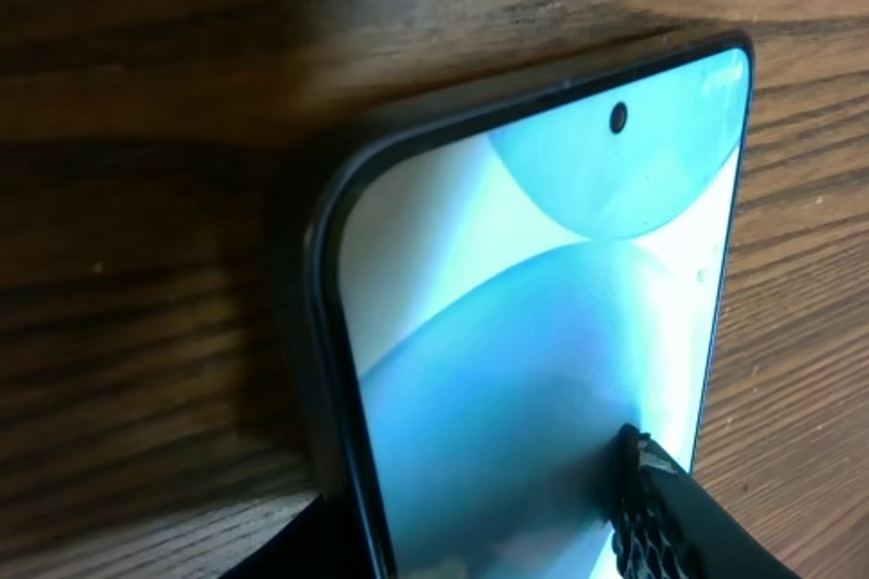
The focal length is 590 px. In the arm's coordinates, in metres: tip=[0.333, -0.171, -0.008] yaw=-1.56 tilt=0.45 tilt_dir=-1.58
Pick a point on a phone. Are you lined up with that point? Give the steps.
Phone: pixel (505, 219)
Going straight down, the gripper lands at: (511, 462)
Error right in the picture: about -0.004 m
Error up in the picture: about 0.046 m
Picture right, in the arm's axes = (cos(yaw), sin(yaw)) = (cos(-1.56), sin(-1.56)) = (0.011, -1.000)
Picture up, in the arm's axes = (-sin(yaw), cos(yaw)) = (1.000, 0.011)
Move = error right * picture right + error up * picture up = -0.004 * (0.011, -1.000) + 0.046 * (1.000, 0.011) = (0.046, 0.005) m
Target = tip + move = (0.333, -0.171) + (0.046, 0.005) = (0.379, -0.166) m
Distance to move = sqrt(0.046^2 + 0.005^2) = 0.046 m
Lined up (within 0.02 m)? 0.046 >= 0.02, so no
